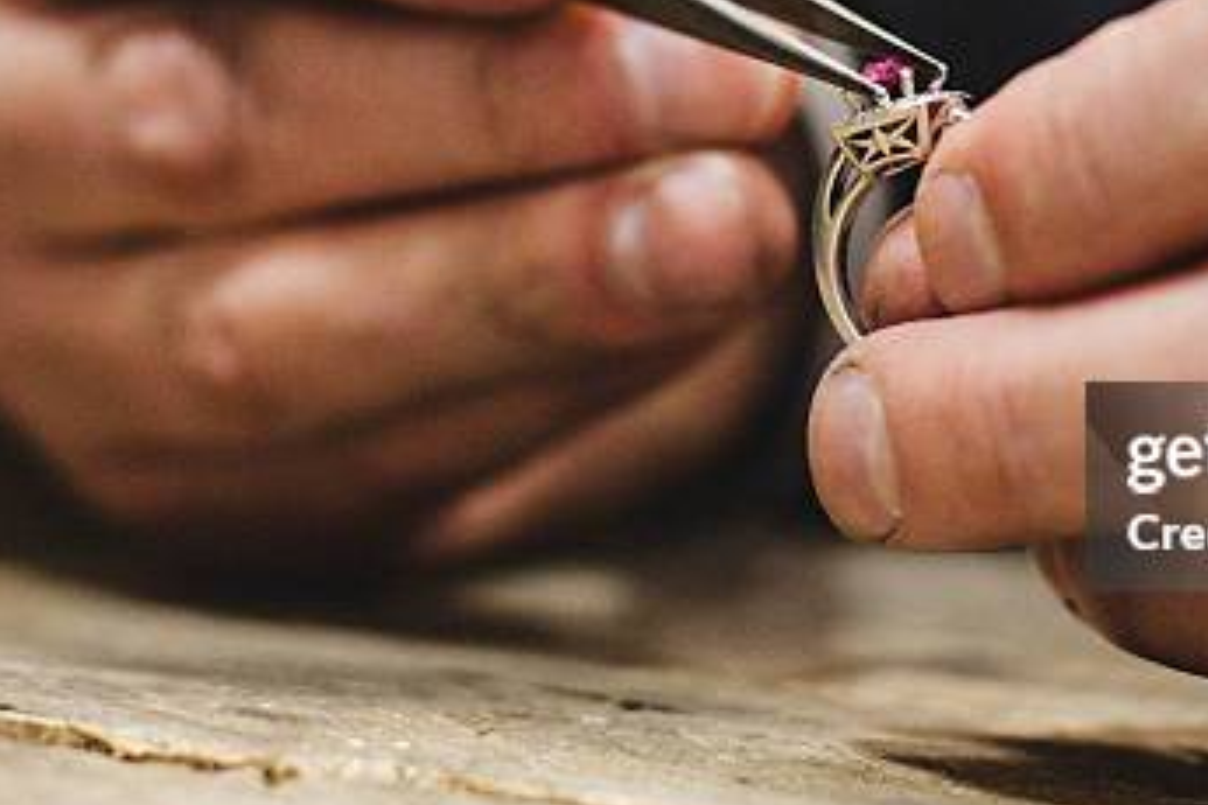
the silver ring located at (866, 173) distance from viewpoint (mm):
269
